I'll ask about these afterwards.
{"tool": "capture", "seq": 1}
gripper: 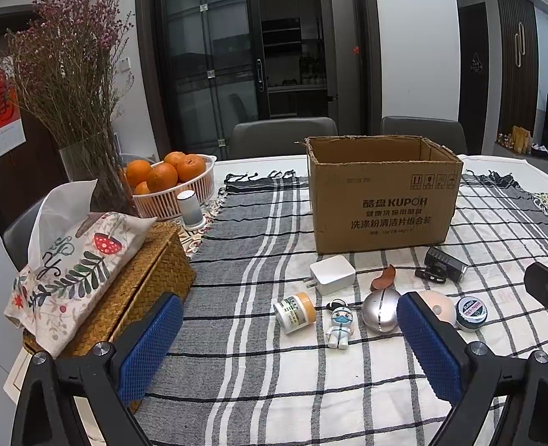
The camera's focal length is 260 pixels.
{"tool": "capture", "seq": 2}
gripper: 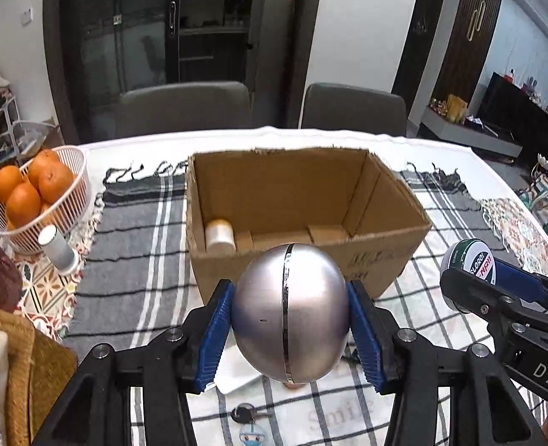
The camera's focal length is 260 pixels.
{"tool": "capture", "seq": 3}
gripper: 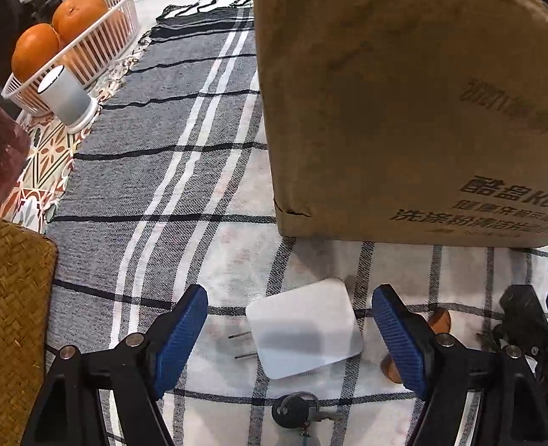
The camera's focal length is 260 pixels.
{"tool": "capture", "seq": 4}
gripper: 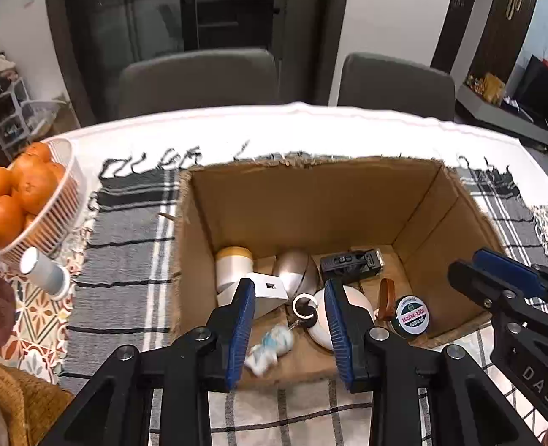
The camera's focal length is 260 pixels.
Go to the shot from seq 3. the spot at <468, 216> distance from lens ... 3.7 in
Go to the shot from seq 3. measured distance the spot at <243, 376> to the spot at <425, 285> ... 5.1 in
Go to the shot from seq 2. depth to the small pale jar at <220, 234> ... 13.1 in
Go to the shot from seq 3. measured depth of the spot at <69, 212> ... 7.1 in
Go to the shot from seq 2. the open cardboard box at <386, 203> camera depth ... 12.1 in
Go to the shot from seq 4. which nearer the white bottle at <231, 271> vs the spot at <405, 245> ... the white bottle at <231, 271>
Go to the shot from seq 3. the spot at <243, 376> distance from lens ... 5.4 in
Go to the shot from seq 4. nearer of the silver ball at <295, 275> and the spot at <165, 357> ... the spot at <165, 357>
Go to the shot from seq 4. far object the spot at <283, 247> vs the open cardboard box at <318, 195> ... the spot at <283, 247>
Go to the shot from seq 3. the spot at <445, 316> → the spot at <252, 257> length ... 5.0 in
